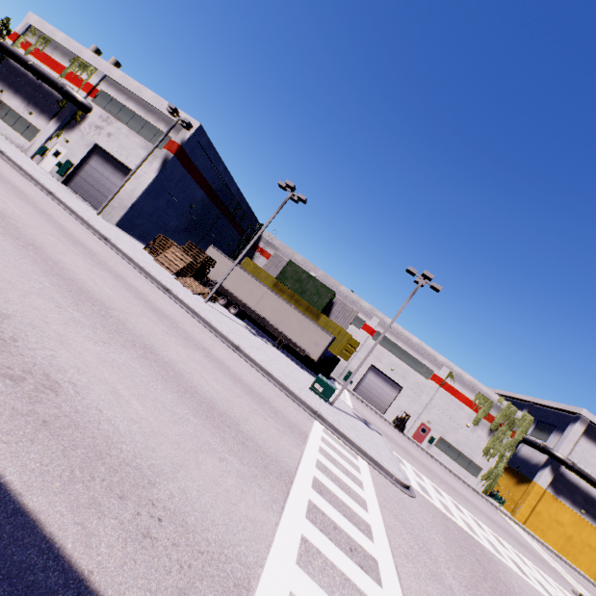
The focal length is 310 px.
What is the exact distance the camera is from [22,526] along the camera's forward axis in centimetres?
287

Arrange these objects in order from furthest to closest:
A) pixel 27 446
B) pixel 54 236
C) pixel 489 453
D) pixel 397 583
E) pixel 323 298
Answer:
pixel 489 453, pixel 323 298, pixel 54 236, pixel 397 583, pixel 27 446

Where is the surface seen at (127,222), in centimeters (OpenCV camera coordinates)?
(-1415, -626, 2583)

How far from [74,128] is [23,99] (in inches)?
265

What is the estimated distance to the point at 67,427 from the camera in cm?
422

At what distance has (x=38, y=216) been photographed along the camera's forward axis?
12.8m

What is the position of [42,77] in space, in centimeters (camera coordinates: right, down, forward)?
(-2244, -1943, 2739)

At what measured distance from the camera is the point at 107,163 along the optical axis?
26.7m

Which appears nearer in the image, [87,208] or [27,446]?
[27,446]

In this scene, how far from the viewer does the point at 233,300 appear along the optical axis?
26525mm

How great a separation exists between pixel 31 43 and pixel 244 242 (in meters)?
28.5

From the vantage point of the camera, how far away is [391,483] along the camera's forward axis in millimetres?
13144

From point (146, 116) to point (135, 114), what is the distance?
1283 mm

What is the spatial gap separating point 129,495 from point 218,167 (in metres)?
31.2

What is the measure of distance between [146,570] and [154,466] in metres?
1.55

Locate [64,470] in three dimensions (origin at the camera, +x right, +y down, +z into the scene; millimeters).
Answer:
(-2711, 2007, 3641)

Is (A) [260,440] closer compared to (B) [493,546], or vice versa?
(A) [260,440]

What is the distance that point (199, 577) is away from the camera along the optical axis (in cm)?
359

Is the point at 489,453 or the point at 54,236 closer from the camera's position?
the point at 54,236

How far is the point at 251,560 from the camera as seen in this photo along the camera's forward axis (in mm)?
4313

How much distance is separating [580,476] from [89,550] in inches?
2015

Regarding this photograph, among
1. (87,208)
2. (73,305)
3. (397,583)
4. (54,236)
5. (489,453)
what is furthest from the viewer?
(489,453)

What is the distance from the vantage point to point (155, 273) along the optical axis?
1784 cm
